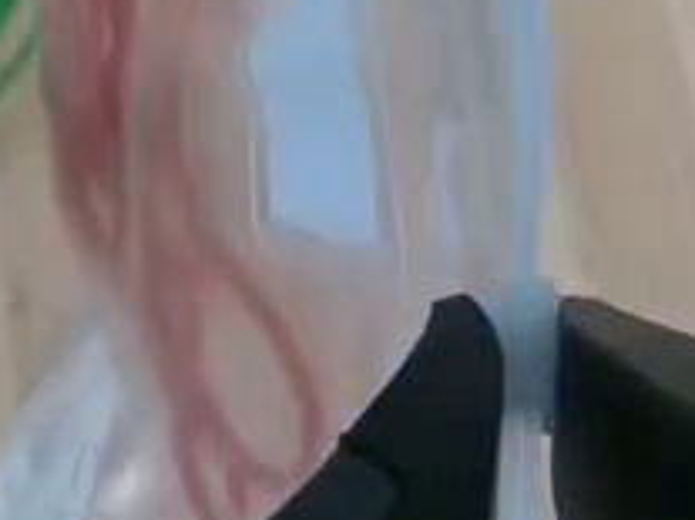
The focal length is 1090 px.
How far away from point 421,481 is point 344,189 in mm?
186

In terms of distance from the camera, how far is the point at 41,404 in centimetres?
23.1

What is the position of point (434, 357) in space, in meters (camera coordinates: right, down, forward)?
(0.007, 0.008, 0.090)

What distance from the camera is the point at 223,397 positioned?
23.9cm

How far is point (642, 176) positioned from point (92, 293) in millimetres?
138

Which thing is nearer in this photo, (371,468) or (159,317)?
(371,468)

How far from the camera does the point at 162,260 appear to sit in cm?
24.2

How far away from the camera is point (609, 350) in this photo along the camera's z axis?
0.086 meters

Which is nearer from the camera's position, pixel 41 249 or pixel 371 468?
pixel 371 468

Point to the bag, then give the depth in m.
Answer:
(327,122), 0.254 m

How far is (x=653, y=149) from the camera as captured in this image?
0.904 ft

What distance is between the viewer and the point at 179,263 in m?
0.243

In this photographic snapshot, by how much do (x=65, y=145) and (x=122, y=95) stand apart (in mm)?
17

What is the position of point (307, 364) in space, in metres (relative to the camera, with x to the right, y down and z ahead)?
(-0.009, 0.022, 0.244)

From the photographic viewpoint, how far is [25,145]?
24.1 cm

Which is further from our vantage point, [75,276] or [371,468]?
[75,276]

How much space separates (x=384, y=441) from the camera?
0.245 feet

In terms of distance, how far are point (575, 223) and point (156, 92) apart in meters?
0.106
